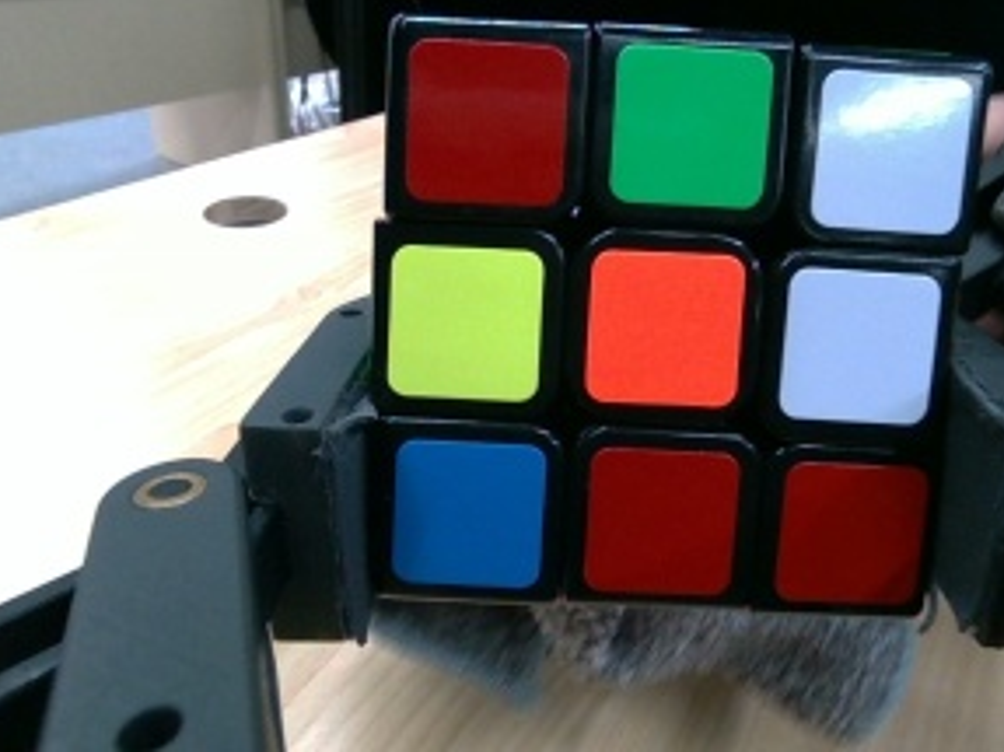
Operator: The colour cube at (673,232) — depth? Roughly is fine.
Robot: 0.08 m
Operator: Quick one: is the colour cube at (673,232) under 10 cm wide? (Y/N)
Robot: Y
